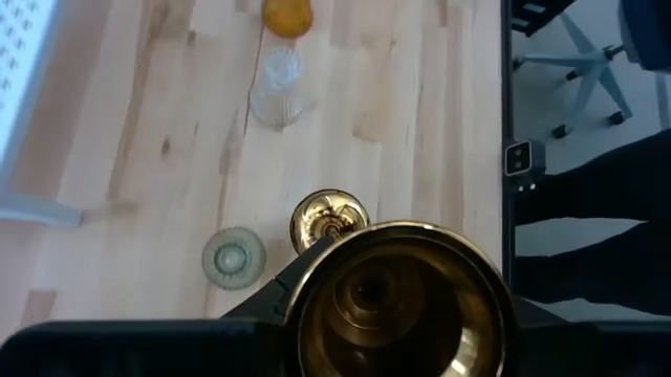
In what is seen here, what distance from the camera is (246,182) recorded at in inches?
15.76

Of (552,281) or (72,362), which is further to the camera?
(552,281)

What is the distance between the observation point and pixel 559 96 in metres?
1.687

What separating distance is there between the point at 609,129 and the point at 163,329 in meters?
2.241

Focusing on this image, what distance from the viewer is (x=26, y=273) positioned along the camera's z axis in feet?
1.081

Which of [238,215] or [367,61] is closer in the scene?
[238,215]

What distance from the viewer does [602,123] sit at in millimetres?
1730

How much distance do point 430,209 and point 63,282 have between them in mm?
421

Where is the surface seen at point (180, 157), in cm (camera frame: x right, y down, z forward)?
(-18.0, -3.9, 38.7)

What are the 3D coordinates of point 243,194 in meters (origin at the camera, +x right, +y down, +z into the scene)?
(-0.111, 0.003, 0.397)

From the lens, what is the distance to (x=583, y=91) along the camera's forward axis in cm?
163.6

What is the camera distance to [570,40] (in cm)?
172.8

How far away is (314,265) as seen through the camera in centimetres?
7.0

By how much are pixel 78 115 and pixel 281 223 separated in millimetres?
251

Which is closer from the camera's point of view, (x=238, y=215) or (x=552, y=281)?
(x=238, y=215)

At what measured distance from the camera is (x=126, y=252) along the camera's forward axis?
35.5 cm

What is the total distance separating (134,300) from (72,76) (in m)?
0.256

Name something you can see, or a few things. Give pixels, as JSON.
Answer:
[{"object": "top cup", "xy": [398, 305]}]
